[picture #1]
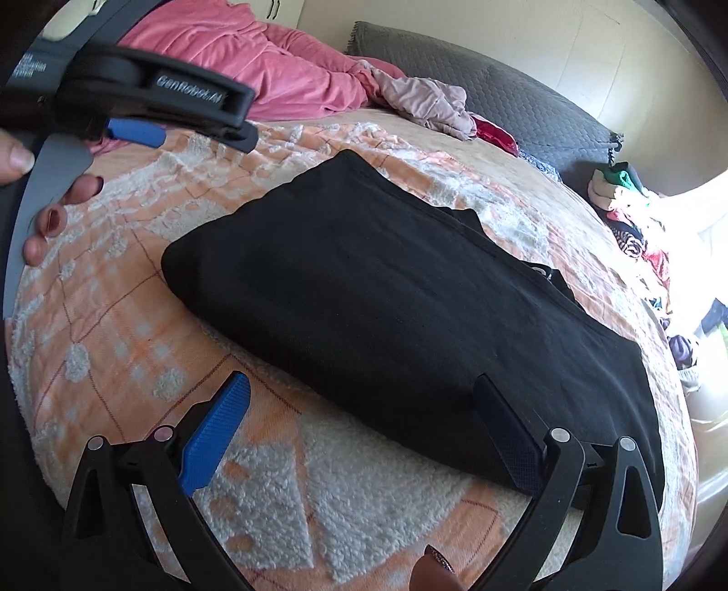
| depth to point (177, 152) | 10 in |
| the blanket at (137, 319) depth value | 5 in |
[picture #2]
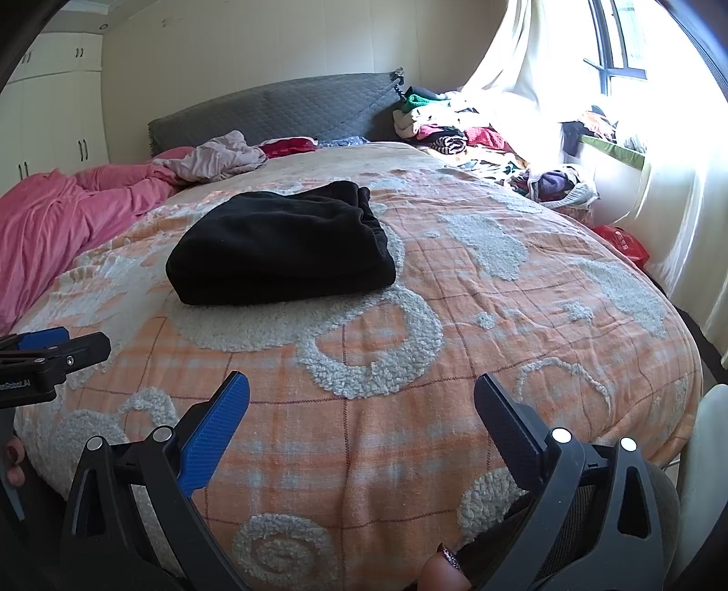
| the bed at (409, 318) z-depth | 8 in |
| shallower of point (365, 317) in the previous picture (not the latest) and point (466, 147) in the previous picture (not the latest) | point (365, 317) in the previous picture (not the latest) |
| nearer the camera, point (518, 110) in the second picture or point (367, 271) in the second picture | point (367, 271) in the second picture |
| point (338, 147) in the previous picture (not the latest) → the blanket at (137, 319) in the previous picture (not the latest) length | 13 in |
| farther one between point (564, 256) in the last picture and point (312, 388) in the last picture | point (564, 256) in the last picture |
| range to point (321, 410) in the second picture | 6 in |
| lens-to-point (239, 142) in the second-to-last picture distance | 5 in |
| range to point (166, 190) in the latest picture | 37 in |
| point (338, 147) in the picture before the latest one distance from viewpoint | 13 in |
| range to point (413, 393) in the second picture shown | 6 in |
